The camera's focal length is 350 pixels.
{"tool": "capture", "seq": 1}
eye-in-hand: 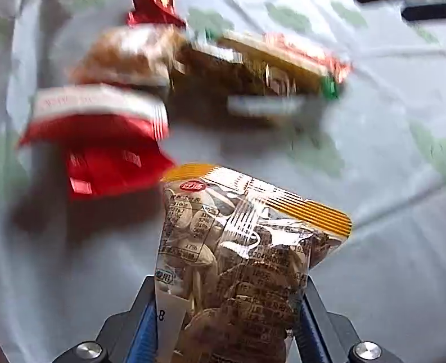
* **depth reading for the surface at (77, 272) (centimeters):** 16.1
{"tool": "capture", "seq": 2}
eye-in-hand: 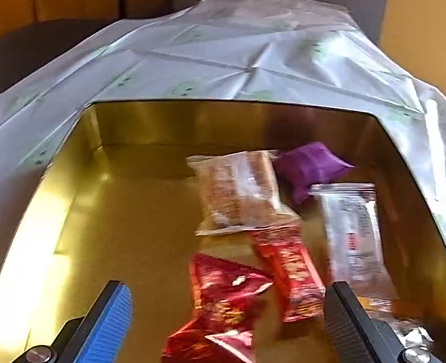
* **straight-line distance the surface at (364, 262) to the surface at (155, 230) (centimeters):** 15.3
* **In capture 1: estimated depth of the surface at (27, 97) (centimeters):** 23.2
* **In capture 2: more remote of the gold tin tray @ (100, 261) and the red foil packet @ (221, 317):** gold tin tray
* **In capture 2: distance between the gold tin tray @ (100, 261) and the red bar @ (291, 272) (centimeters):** 13.5
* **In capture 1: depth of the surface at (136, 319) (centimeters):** 8.8
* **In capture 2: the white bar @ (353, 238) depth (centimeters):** 22.2
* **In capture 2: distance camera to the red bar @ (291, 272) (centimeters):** 20.8
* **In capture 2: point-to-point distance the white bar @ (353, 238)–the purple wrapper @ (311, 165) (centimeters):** 7.1
